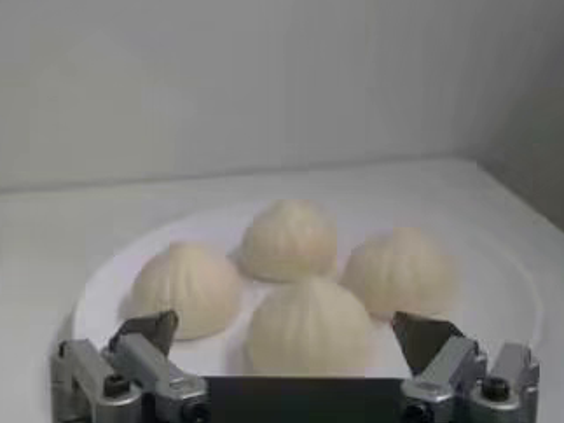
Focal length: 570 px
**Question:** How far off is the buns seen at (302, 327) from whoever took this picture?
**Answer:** ~33.2 cm

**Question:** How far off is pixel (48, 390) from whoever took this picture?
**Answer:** ~36.8 cm

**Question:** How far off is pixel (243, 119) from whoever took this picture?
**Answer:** ~69.8 cm

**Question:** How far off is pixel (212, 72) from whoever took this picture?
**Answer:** ~67.1 cm

